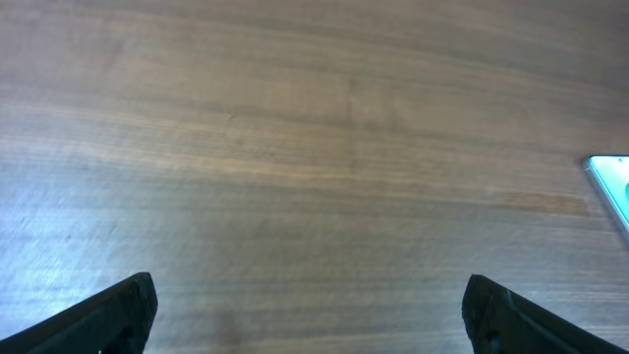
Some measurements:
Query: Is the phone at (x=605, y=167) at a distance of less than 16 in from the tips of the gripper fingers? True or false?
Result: True.
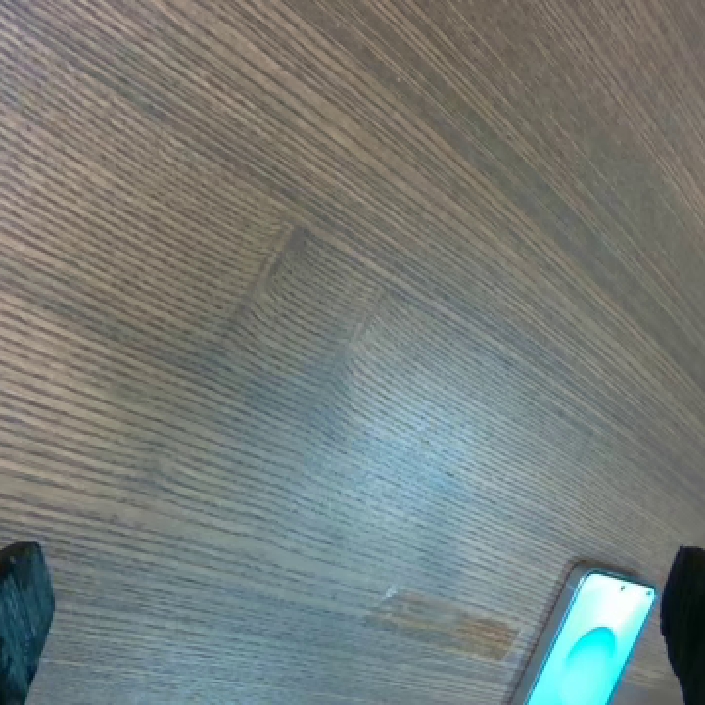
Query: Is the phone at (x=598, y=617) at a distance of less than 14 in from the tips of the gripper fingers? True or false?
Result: True.
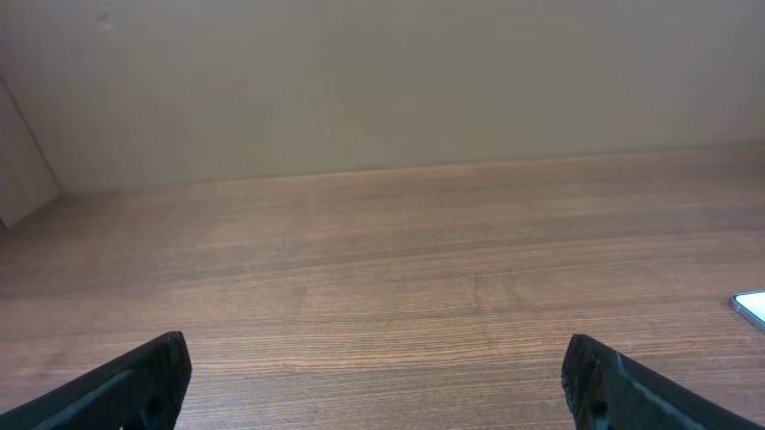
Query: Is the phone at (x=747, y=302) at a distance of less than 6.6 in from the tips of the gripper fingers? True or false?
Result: False.
